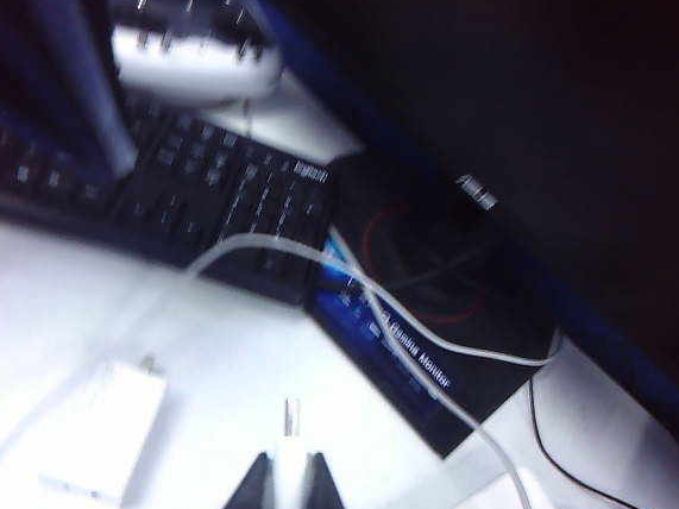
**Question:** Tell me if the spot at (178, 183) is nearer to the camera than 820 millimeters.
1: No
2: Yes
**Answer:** 2

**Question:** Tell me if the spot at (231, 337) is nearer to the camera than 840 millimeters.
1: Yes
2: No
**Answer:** 1

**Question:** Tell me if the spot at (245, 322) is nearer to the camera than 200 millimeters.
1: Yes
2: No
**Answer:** 2

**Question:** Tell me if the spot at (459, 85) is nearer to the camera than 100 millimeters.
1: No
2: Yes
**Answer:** 1

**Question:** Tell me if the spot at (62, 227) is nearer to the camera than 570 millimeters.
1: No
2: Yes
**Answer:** 2

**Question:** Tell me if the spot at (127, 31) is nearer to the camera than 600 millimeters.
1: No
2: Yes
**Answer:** 2

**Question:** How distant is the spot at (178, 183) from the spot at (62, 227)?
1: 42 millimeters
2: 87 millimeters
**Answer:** 2

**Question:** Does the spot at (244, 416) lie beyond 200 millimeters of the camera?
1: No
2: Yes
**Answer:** 2

